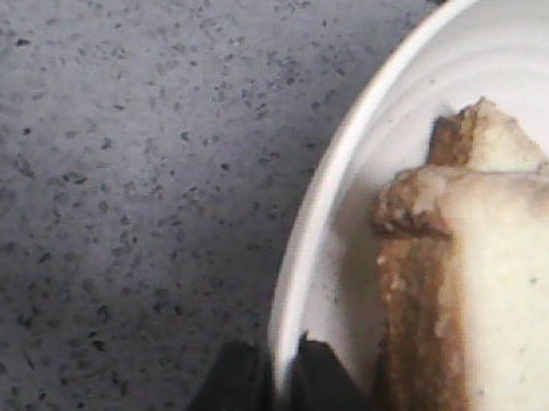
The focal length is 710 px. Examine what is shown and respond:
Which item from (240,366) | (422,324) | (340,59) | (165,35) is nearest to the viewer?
(240,366)

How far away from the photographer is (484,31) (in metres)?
0.158

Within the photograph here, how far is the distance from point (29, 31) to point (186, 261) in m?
0.067

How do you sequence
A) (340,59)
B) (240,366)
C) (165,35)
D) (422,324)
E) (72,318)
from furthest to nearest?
(340,59)
(165,35)
(72,318)
(422,324)
(240,366)

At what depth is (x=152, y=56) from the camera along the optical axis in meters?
0.187

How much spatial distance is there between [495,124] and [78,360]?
10.8 cm

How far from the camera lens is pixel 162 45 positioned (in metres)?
0.189

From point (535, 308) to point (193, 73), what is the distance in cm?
10.7

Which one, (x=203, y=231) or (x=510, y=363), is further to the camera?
(x=203, y=231)

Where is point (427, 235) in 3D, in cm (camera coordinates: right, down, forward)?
(2.8, 0.6, 13.2)

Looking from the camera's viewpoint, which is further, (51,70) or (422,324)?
(51,70)

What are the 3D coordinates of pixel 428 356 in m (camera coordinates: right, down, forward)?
(0.028, 0.028, 0.130)

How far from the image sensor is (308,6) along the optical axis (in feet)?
0.703

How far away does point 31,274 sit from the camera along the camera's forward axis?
0.163 metres

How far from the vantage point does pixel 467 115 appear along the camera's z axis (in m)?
0.161

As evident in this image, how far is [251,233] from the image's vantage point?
0.191m

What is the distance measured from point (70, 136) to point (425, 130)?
84 millimetres

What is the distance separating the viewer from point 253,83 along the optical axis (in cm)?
20.0

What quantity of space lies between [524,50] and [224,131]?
3.06 inches

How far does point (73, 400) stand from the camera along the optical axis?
0.532 ft

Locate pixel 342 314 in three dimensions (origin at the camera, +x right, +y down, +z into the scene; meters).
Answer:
(0.014, 0.023, 0.150)

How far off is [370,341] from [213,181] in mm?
62

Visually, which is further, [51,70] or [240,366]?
[51,70]
